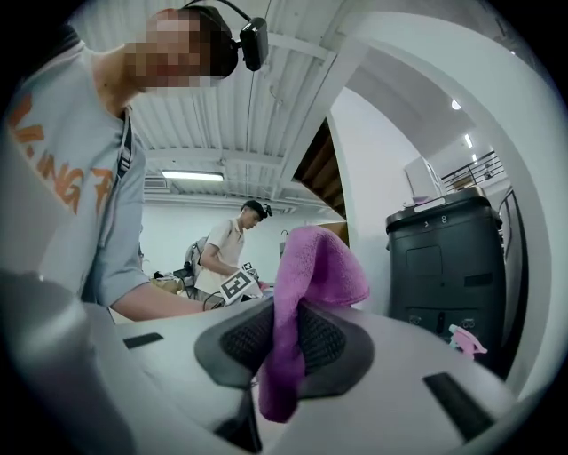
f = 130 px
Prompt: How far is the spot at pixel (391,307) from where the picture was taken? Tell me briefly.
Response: I'd say 0.50 m.

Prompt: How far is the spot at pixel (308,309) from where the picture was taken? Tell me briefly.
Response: I'd say 0.08 m.

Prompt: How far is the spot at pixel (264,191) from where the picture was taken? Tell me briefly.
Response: I'd say 3.34 m.

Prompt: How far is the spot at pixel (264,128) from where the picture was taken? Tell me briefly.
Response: I'd say 1.63 m.

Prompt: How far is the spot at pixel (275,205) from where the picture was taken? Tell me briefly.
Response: I'd say 3.39 m.

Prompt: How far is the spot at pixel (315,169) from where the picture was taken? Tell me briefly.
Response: I'd say 2.18 m.

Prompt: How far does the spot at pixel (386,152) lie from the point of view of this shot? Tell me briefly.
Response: The spot at pixel (386,152) sits about 1.21 m away.

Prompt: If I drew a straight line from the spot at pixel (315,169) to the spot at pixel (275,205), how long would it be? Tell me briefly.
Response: Straight line: 1.50 m.

